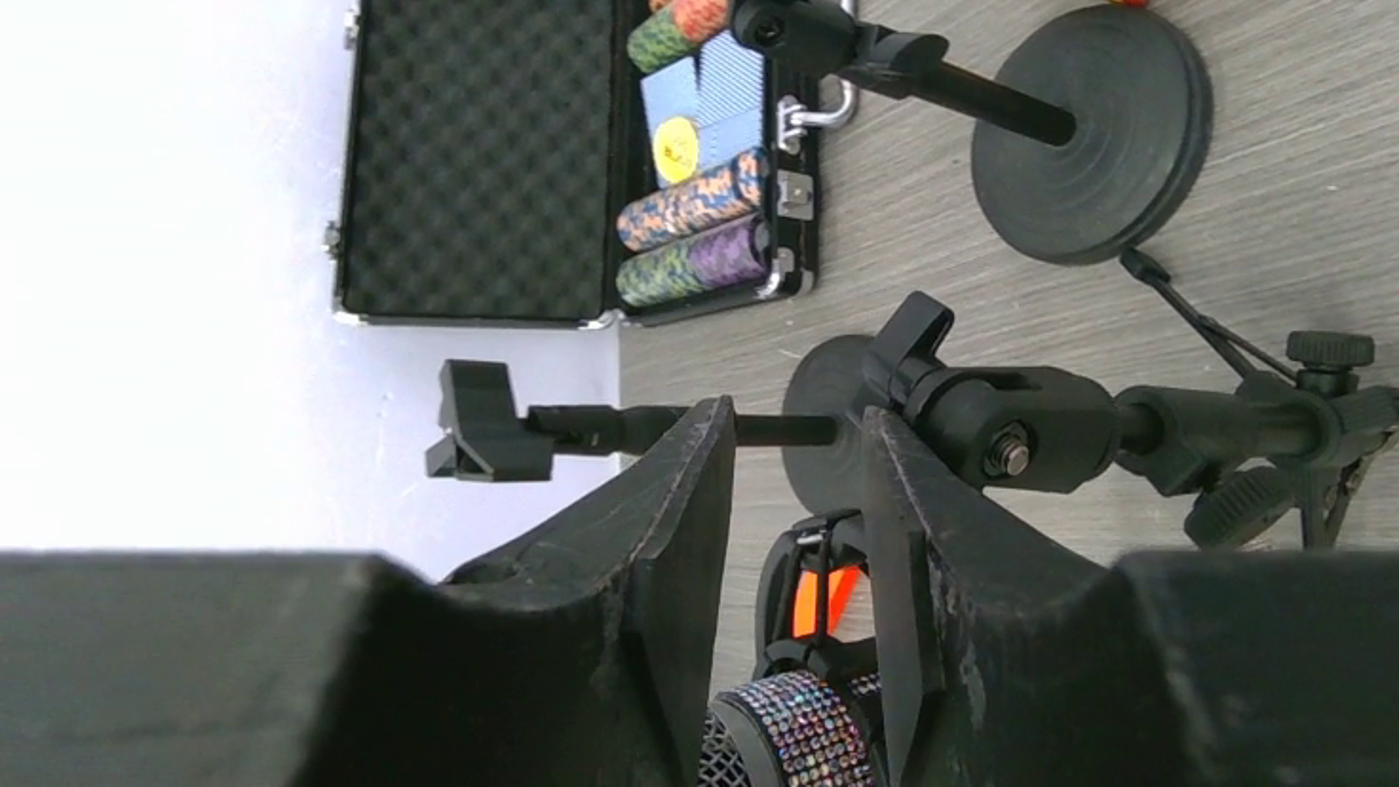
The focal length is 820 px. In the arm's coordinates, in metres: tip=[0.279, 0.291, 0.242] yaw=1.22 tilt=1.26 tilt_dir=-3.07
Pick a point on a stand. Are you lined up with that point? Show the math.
Stand: at (1093, 111)
Going straight down, the gripper lands at: (1316, 450)
Gap right in the picture ≈ -0.063 m
Gap up in the picture ≈ 0.142 m
Picture right, in the arm's axes = (cos(yaw), sin(yaw)) = (cos(1.22), sin(1.22)) = (0.344, 0.939)
Picture up, in the arm's axes = (-sin(yaw), cos(yaw)) = (-0.939, 0.344)
Move = gap right · picture right + gap up · picture up = -0.063 · (0.344, 0.939) + 0.142 · (-0.939, 0.344) = (-0.155, -0.010) m
New position = tip + move = (0.279, 0.291) + (-0.155, -0.010) = (0.124, 0.281) m
Length of the move = √((-0.155)² + (-0.010)²) = 0.155 m
Lined up (within 0.02 m)? 0.155 ≥ 0.02, so no
